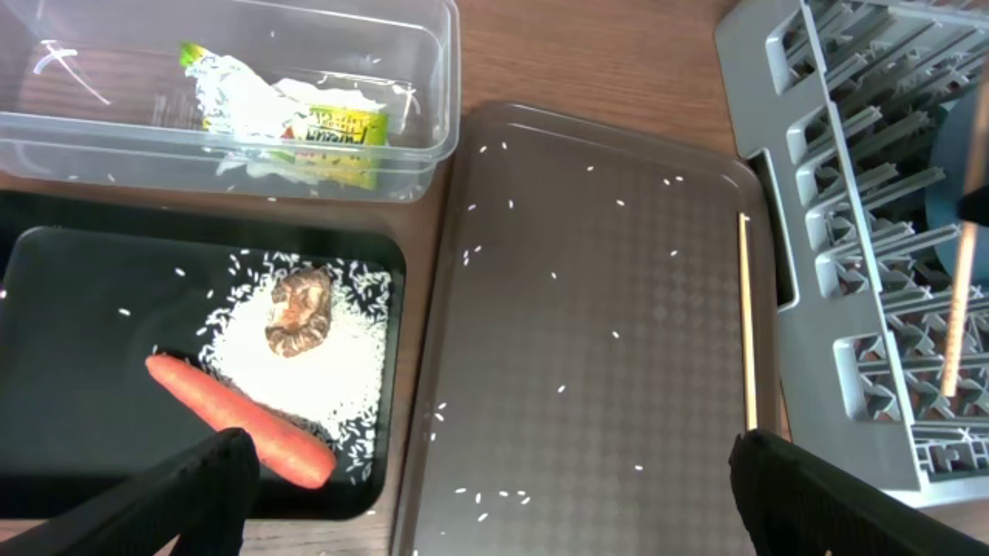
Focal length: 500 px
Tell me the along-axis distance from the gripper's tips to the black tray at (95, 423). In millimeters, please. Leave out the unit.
171
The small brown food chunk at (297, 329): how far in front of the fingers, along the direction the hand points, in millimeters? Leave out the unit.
215
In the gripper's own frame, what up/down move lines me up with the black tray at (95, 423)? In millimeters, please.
down 149
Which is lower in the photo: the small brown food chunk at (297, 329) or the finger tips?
the finger tips
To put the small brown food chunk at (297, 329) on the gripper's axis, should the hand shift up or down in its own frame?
down
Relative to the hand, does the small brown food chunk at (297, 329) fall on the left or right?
left
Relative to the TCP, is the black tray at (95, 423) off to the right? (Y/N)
N
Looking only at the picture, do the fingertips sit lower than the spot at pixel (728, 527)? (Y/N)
N
